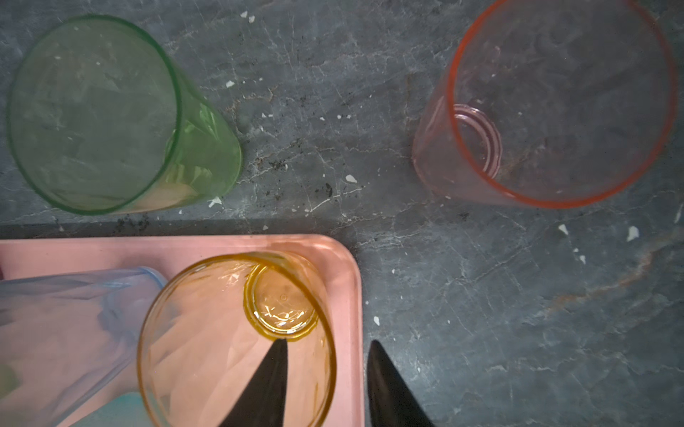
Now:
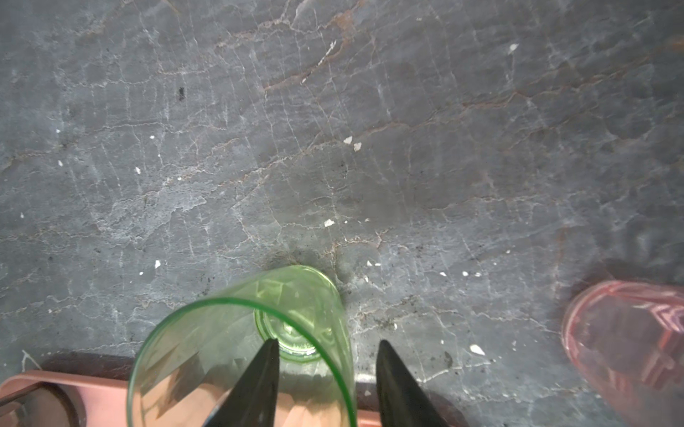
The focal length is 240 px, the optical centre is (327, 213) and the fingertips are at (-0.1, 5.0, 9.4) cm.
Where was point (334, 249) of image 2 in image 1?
[234, 105]
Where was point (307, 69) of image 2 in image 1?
out of view
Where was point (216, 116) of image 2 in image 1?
out of view
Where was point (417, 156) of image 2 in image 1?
[299, 24]
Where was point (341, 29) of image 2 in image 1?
out of view
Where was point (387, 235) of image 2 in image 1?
[277, 90]
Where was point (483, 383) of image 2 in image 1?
[357, 206]
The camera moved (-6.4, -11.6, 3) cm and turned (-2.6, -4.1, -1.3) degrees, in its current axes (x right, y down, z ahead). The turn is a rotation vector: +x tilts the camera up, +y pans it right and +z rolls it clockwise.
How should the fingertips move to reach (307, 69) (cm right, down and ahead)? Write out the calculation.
Match in image 1: out of view, so can't triangulate
Estimated depth ≈ 16.3 cm
Right of the camera ≈ -1.3 cm
Down from the camera ≈ -9.2 cm
Offset = (right, down, depth) - fingertips = (-1.3, -9.2, 16.3) - (-0.1, 5.0, 9.4) = (-1.2, -14.2, 6.9) cm
Between the fingers? no
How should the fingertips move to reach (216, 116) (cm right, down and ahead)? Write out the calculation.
Match in image 1: out of view, so can't triangulate
Estimated depth ≈ 17.4 cm
Right of the camera ≈ -8.0 cm
Down from the camera ≈ -6.7 cm
Offset = (right, down, depth) - fingertips = (-8.0, -6.7, 17.4) - (-0.1, 5.0, 9.4) = (-7.9, -11.7, 8.0) cm
Between the fingers? no
